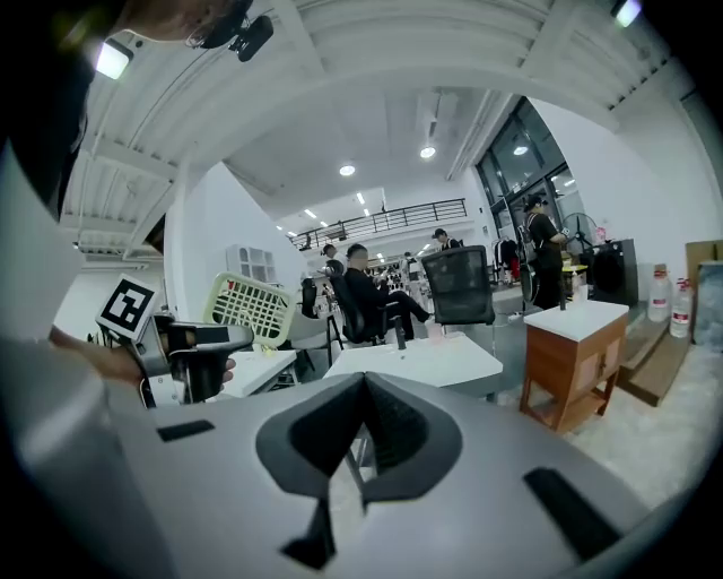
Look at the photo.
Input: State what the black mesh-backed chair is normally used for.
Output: It is normally used for sitting on, such as at a desk.
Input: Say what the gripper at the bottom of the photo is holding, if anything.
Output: Nothing visible
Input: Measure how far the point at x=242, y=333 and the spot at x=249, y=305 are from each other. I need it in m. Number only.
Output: 0.06
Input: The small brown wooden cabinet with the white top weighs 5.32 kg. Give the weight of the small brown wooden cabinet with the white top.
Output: The small brown wooden cabinet weighs 5.32 kg.
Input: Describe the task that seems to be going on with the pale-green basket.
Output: Handling a basket with hand-held grippers
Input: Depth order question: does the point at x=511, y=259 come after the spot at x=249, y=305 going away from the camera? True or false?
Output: True.
